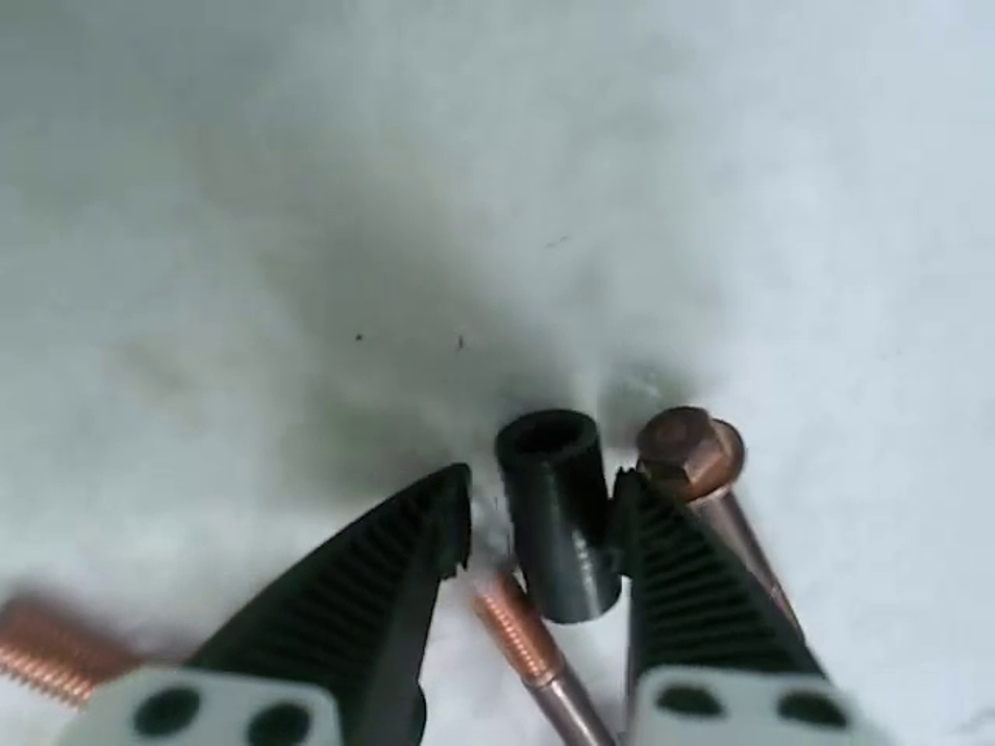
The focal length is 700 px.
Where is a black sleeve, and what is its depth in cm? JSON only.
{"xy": [560, 518], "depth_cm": 10.9}
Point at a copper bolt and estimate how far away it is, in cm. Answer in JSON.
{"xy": [687, 451], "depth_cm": 11.5}
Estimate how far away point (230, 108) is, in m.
0.088
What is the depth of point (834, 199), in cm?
12.6
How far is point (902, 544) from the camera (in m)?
0.163
